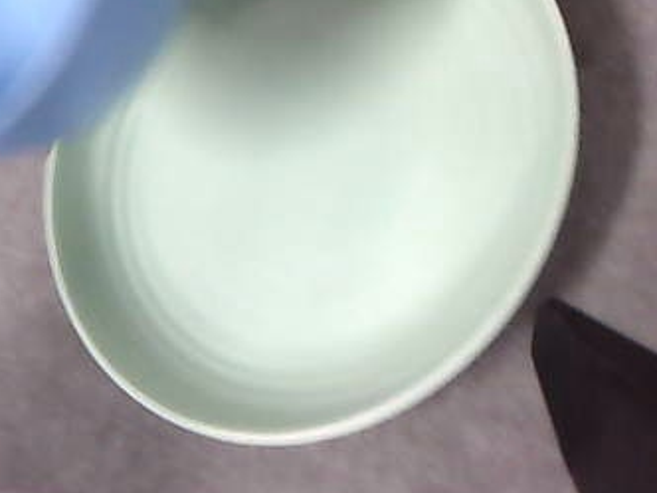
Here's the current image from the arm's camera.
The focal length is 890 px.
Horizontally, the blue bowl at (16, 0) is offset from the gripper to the left.
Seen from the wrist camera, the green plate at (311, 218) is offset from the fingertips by 36 mm right.
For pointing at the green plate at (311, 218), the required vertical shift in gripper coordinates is down.
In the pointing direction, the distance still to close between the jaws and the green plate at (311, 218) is 172 mm.
